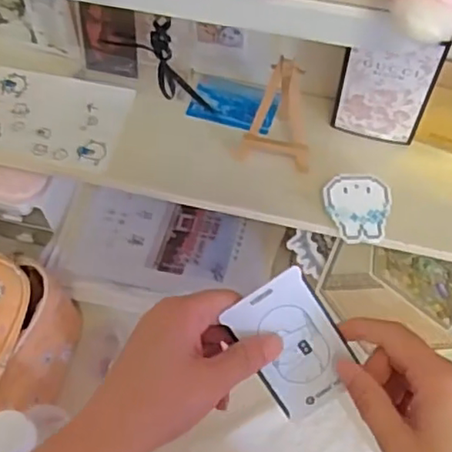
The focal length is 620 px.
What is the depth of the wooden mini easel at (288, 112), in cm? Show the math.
Edge pixels: (280, 55), (280, 155)
True size ≈ 8.9 cm
Size in pixels = 155 − 55 = 100 px
Distance from the camera = focal length × true size ÷ size in pixels = 620 × 8.9 ÷ 100 = 55.2 cm
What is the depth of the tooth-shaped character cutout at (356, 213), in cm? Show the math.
Edge pixels: (355, 174), (355, 243)
True size ≈ 6.1 cm
Size in pixels = 243 − 174 = 69 px
Distance from the camera = focal length × true size ÷ size in pixels = 620 × 6.1 ÷ 69 = 54.8 cm
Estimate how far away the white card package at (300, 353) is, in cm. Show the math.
Edge pixels: (254, 291), (327, 401)
True size ≈ 7.7 cm
Size in pixels = √((327 − 254)² + (401 − 291)²) = 132 px
Distance from the camera = focal length × true size ÷ size in pixels = 620 × 7.7 ÷ 132 = 36.2 cm
